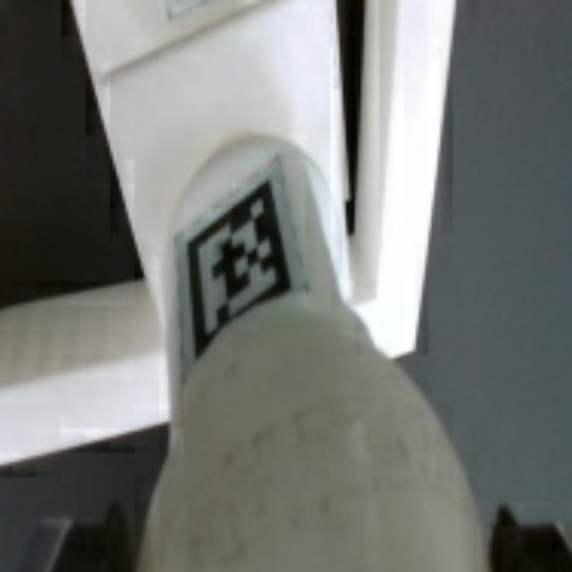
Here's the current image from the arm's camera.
The spot at (x=561, y=62) has a depth from the camera of 215mm.
The spot at (x=111, y=120) has a depth from the camera of 156mm.
The spot at (x=466, y=408) has a depth from the camera of 275mm.
The spot at (x=463, y=282) has a depth from the camera of 244mm.
The spot at (x=194, y=62) has a depth from the camera of 153mm.
